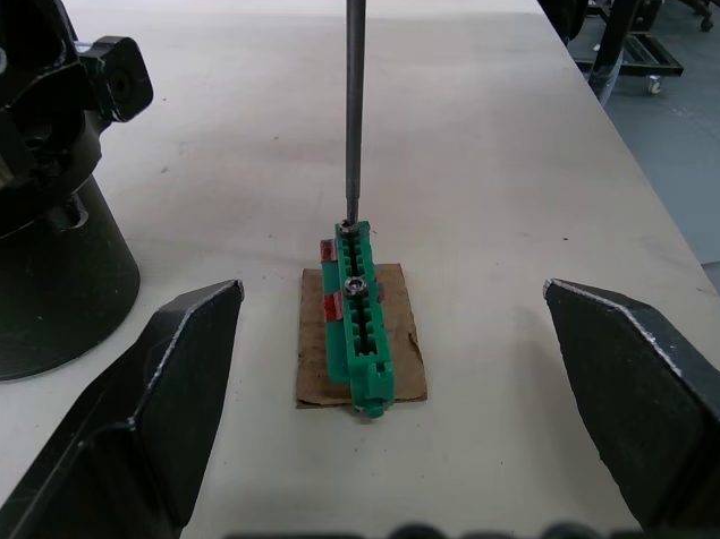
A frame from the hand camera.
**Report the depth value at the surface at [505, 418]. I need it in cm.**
Approximately 9.0 cm.

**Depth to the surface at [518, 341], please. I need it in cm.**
Roughly 10.3 cm from the viewpoint.

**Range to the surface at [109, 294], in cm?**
Around 10.5 cm.

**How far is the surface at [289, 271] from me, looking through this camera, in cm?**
That's 11.9 cm.

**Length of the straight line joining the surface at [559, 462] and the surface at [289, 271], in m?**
It's about 0.077 m.

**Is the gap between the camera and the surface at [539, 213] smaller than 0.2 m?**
Yes

